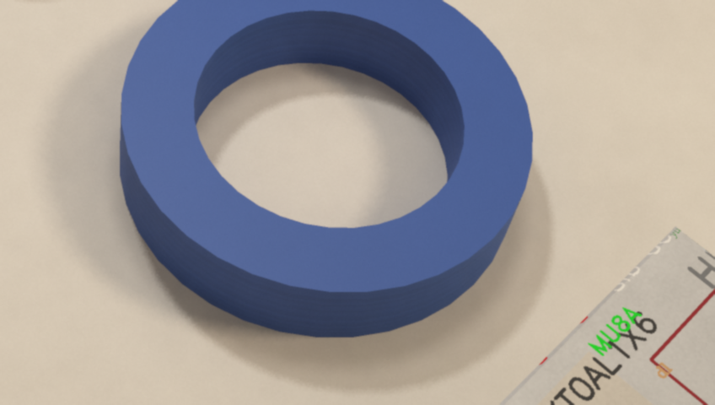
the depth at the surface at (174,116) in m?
0.399 metres.
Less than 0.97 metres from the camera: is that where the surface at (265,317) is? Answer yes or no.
Yes.
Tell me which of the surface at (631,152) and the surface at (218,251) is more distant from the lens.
The surface at (631,152).
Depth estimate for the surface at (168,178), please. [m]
0.387 metres.
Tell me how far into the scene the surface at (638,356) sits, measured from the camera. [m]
0.269 metres.
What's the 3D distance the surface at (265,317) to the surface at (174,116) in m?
0.060 metres.
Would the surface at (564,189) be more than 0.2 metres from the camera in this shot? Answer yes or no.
Yes.
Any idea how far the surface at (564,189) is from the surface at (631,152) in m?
0.028 metres.
